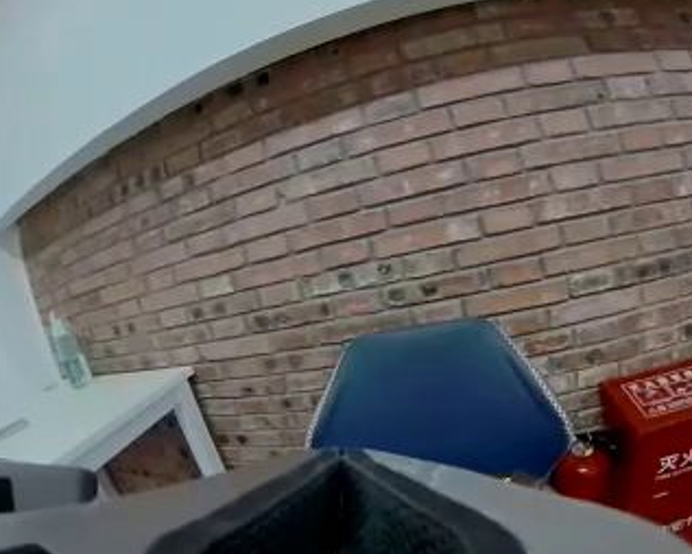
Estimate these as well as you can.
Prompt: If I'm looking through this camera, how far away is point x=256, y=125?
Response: Approx. 74.0cm

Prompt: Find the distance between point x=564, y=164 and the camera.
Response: Approx. 60.9cm

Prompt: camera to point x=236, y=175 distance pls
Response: Approx. 77.1cm

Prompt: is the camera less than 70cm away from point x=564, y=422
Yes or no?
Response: Yes

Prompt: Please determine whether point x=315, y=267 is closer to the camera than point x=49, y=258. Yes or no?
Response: Yes

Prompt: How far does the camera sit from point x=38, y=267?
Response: Approx. 101.3cm

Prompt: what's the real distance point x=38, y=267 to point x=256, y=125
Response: Approx. 107.9cm

